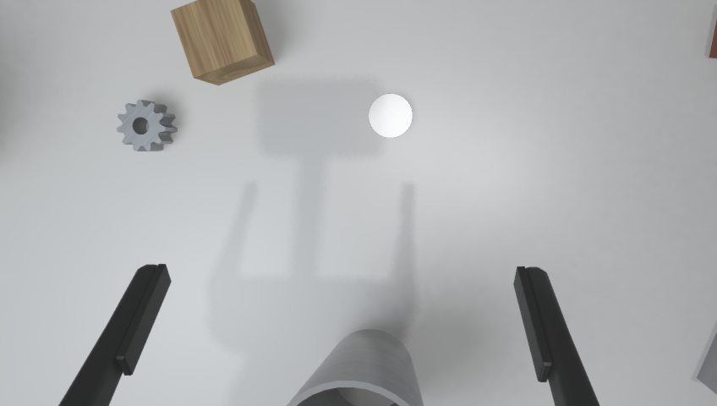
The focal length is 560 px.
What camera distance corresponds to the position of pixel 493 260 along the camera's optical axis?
0.328 metres

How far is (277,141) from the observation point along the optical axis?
1.100 ft

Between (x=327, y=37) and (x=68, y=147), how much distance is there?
17.7cm

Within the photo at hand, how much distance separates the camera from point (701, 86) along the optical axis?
0.306 m

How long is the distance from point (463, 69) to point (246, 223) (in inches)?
6.25

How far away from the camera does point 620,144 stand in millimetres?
314

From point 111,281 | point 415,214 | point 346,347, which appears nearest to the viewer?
point 346,347

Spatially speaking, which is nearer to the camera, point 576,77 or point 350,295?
point 576,77

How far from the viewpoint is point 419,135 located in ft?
1.069

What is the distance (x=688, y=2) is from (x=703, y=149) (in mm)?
81

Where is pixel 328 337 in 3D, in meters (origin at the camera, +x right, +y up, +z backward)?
(-0.019, -0.083, -0.344)

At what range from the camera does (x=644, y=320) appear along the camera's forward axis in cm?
32.2

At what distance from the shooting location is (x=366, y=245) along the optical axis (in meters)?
0.336

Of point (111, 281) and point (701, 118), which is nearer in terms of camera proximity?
point (701, 118)

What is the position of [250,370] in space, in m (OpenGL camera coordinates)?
(-0.068, -0.106, -0.351)

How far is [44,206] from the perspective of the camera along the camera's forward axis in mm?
356

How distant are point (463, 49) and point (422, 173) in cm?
7.5
